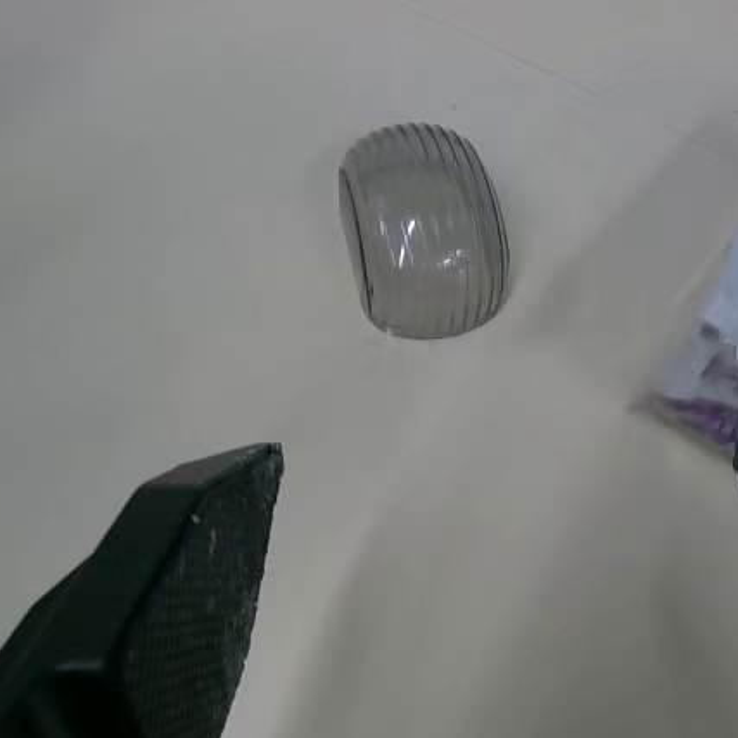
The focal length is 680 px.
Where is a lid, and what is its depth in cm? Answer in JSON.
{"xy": [424, 230], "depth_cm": 18.8}
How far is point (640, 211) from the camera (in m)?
0.226
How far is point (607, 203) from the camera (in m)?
0.228
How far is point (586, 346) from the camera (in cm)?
20.3
